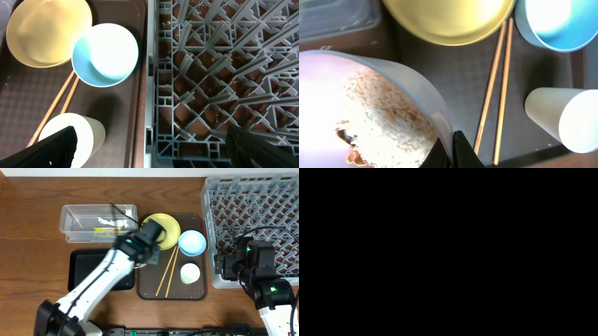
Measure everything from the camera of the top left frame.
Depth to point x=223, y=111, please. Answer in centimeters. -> Depth: 26.6 cm.
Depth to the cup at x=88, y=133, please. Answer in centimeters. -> Depth: 20.0 cm.
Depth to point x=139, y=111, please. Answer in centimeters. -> Depth: 28.4 cm.
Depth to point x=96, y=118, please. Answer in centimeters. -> Depth: 28.5 cm.
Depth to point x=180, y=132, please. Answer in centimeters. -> Depth: 26.3 cm.
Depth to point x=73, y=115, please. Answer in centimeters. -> Depth: 20.3 cm.
